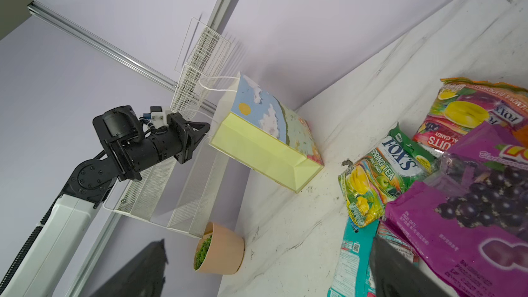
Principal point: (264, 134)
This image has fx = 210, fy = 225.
Prompt: What are the camera-frame x, y, z coordinates of the magenta packet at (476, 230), in centimeters? The axes are x right, y down, z forward.
Response: (19.4, 8.7, 19.5)

